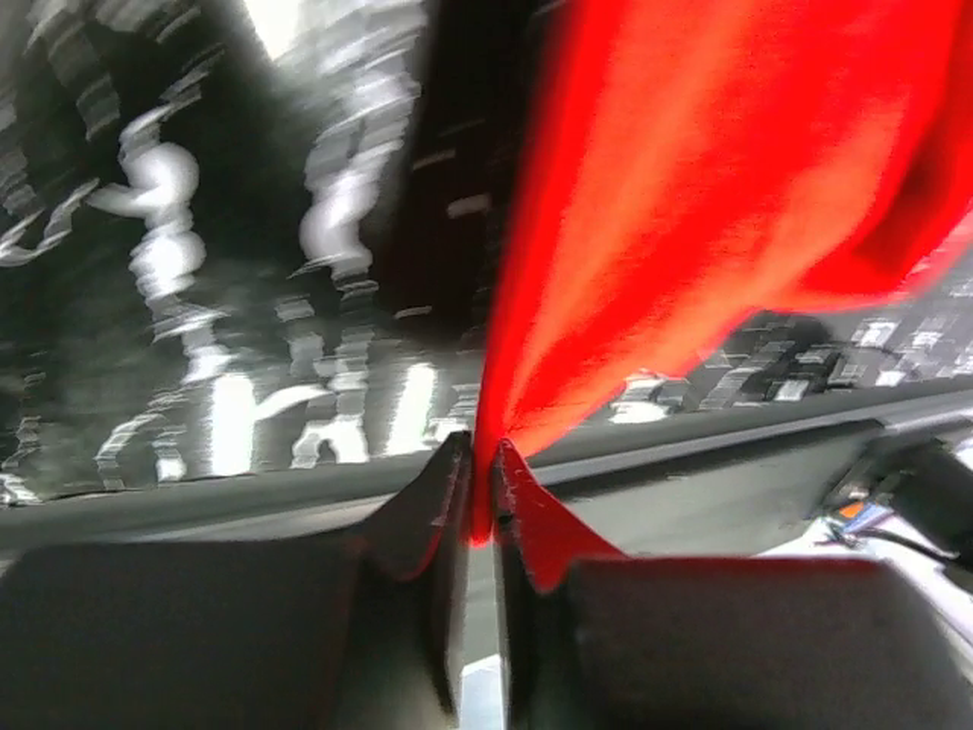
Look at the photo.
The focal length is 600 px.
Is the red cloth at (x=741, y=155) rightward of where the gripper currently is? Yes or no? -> yes
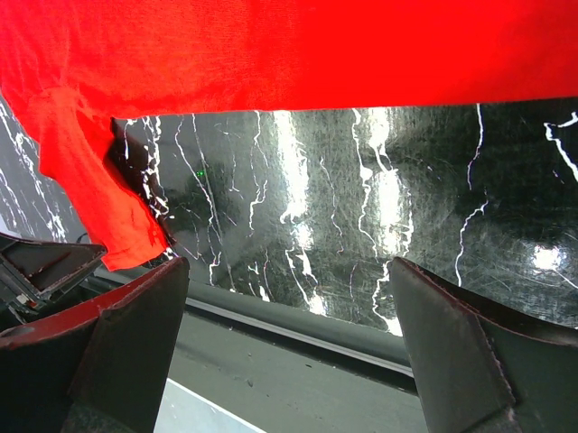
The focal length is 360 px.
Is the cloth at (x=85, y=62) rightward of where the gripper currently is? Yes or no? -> no
